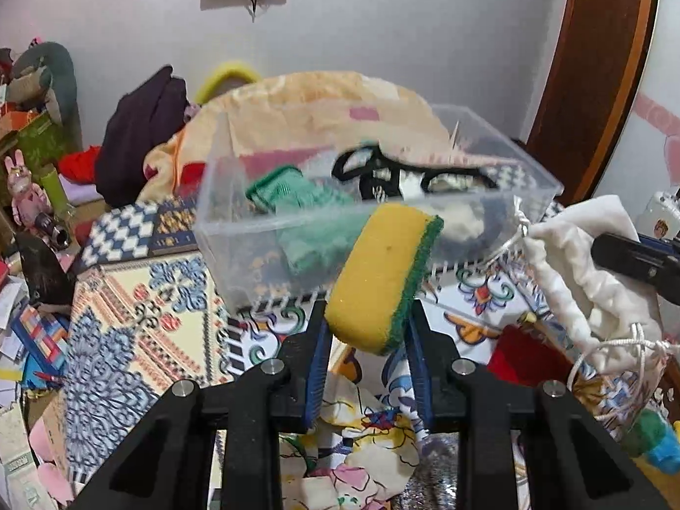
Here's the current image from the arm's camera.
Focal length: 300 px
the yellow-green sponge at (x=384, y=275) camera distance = 11 centimeters
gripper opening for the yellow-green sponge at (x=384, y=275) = 3 centimeters
